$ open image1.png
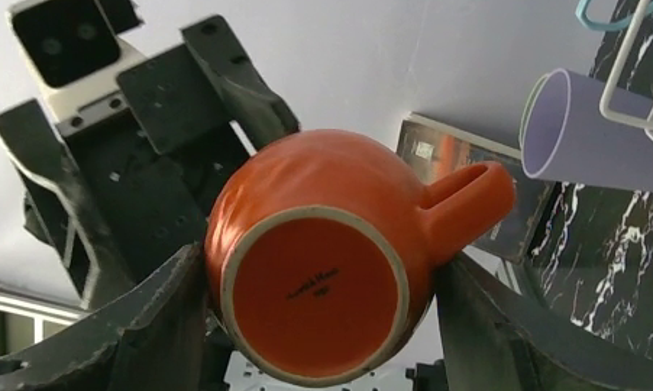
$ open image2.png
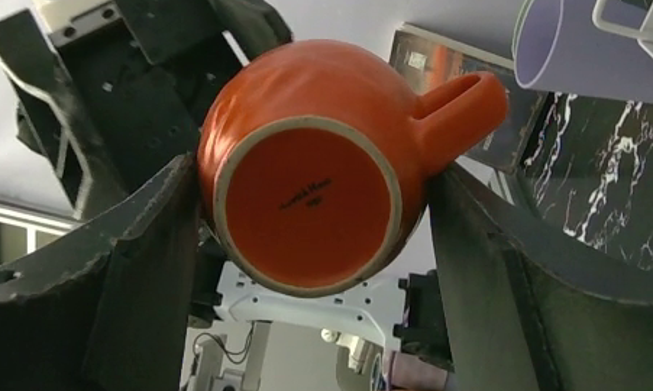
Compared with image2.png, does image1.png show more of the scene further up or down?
up

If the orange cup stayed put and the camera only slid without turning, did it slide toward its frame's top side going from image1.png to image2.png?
no

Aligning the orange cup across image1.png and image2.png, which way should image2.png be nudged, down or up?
down

